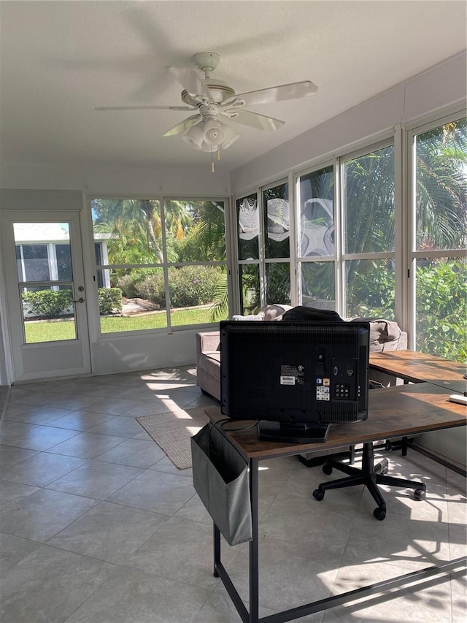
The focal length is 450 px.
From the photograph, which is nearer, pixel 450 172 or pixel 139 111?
pixel 450 172

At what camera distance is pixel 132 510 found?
8.70ft

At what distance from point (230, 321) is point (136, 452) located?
211 centimetres

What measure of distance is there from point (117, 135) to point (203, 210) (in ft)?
7.35

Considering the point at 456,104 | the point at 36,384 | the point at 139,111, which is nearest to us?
the point at 456,104

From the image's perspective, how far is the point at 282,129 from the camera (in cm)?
460

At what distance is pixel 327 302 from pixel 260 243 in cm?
163

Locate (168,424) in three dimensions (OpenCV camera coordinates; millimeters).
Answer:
(-581, 1017, 4051)

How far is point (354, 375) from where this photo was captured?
1.72 meters

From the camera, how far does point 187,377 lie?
5773 millimetres

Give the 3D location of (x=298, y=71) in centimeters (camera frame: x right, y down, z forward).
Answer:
(46, -169, 318)

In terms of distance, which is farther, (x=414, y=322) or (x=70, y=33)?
(x=414, y=322)

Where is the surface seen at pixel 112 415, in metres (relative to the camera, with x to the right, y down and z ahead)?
(-1.18, 1.02, 4.39)

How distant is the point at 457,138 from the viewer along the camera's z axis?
3141 mm

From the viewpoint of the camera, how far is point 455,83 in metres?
3.04

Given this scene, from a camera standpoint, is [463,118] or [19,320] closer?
[463,118]

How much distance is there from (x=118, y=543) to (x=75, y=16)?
9.01ft

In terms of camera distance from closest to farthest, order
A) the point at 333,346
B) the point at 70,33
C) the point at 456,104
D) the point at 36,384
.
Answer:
the point at 333,346, the point at 70,33, the point at 456,104, the point at 36,384

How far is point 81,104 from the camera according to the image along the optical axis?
11.9 feet

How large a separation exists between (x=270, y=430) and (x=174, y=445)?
6.47 feet

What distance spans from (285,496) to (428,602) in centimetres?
102

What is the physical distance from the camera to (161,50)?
8.98 ft

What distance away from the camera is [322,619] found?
1796 millimetres
